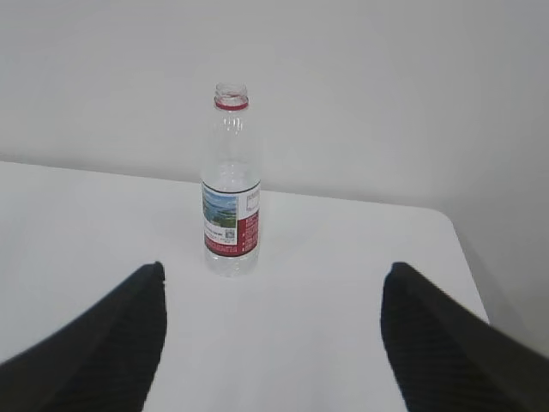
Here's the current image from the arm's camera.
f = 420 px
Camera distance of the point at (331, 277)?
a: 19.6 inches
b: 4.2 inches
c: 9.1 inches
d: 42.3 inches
a
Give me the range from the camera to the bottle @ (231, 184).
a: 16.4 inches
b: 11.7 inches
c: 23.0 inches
a
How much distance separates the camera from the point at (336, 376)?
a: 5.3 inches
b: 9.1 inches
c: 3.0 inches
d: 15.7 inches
d
